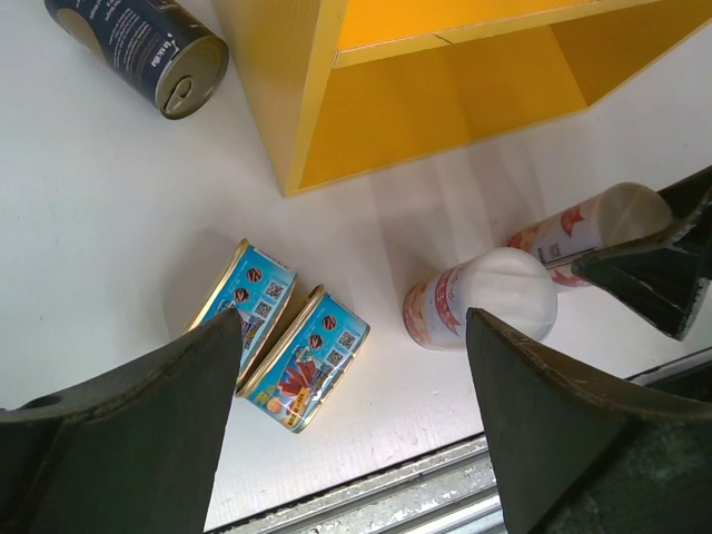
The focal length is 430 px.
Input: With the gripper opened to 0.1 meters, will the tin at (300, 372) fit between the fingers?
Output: Yep
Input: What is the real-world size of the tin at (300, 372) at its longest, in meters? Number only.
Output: 0.090
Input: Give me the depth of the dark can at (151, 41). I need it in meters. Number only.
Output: 0.297
